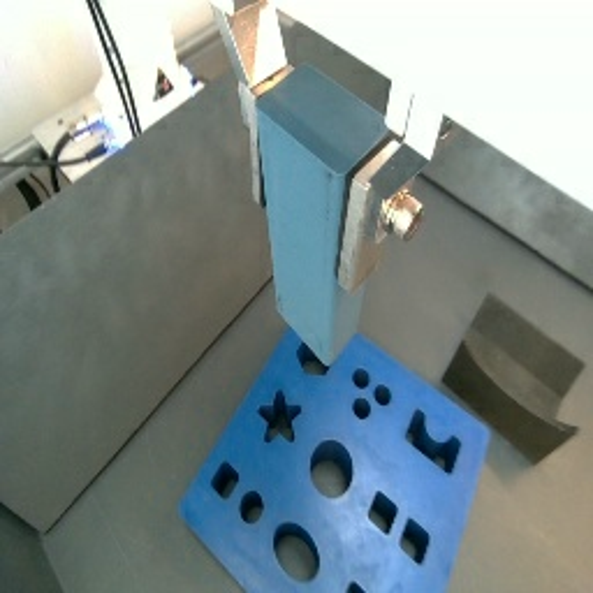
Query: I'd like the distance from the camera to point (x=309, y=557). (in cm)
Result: 36.4 centimetres
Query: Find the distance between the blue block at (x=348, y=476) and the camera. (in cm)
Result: 38.2 centimetres
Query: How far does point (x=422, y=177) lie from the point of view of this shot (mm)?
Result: 621 millimetres
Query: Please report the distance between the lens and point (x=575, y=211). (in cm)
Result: 50.8 centimetres
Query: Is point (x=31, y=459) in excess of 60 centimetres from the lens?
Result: No
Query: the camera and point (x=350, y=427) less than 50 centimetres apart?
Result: Yes
